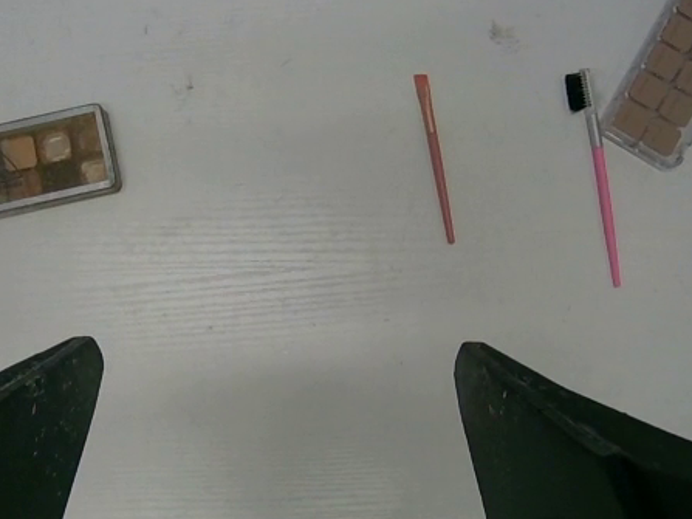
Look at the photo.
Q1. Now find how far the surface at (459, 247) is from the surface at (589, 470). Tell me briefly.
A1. Close to 282 millimetres.

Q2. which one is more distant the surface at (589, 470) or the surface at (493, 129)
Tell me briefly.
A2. Farther: the surface at (493, 129)

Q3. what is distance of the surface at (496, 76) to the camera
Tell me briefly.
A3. 376 millimetres.

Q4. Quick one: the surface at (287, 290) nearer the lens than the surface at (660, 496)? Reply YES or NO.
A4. NO

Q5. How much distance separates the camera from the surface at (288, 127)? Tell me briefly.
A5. I'd say 360 millimetres.

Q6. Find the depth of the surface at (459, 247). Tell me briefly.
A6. I'd say 362 millimetres.

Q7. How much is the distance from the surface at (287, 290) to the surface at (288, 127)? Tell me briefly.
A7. Roughly 96 millimetres in a straight line.

